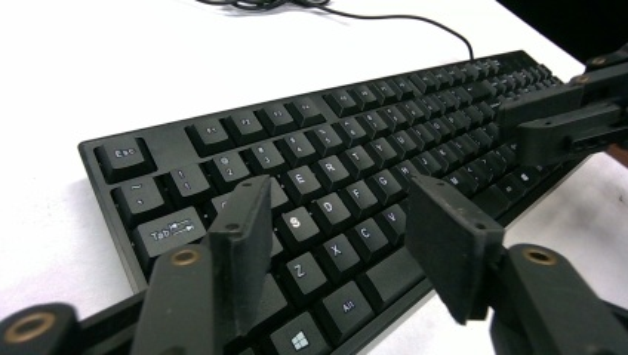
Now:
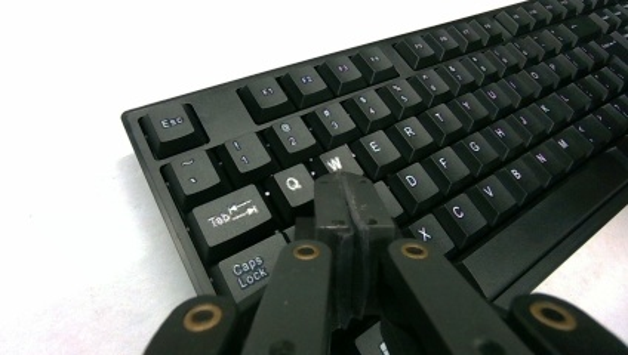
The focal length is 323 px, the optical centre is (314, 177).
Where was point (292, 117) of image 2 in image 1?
[231, 152]
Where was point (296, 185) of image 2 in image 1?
hidden
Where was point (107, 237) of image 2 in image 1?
[54, 252]
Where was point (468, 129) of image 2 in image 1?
[380, 166]
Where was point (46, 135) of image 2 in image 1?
[0, 160]
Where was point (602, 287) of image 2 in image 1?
hidden
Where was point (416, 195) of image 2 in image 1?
[331, 219]
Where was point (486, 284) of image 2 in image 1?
[384, 291]
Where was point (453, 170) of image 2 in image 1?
[364, 199]
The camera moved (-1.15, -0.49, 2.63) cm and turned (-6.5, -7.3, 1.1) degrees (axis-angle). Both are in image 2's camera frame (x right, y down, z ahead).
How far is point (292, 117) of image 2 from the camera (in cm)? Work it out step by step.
Match in image 1: (231, 152)
Lens distortion: small
With the camera's turn undone = (231, 152) rotated by (6.5, 7.3, -1.1) degrees = (272, 117)
Parallax in x = 272 - 292 = -20 px
Pixels from centre = 272 - 314 = -42 px
Depth = (focal length * move right - pixels from centre * move ahead) / parallax = (323 * (-1.15) - (-42) * 2.63) / (-20) = (-371.45 - (-110.46)) / (-20) = -260.99 / (-20) = 13.0 cm
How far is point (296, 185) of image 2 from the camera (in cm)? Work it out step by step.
Match in image 1: hidden, so can't triangulate
Depth ~ 11.2 cm
